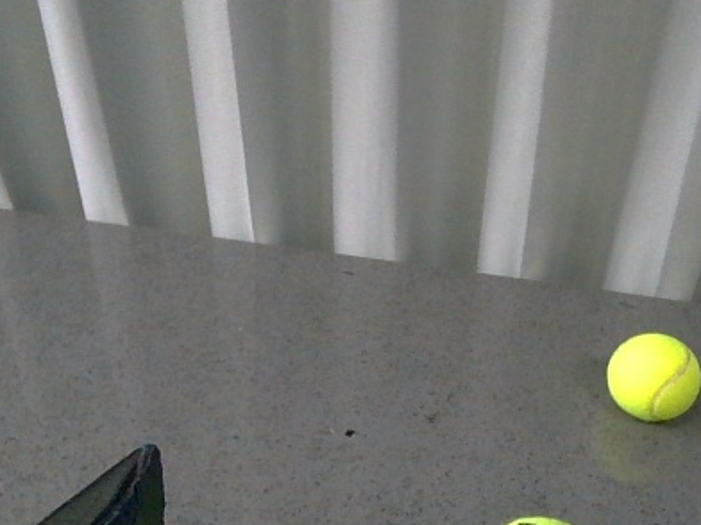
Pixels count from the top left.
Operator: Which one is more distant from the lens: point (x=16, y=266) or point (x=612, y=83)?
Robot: I think point (x=16, y=266).
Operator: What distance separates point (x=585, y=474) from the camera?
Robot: 47.6 cm or so.
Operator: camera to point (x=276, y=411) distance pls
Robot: Its depth is about 53.9 cm.
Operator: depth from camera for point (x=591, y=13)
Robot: Its depth is about 60.9 cm.
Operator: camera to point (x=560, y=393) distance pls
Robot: I'd say 56.0 cm.
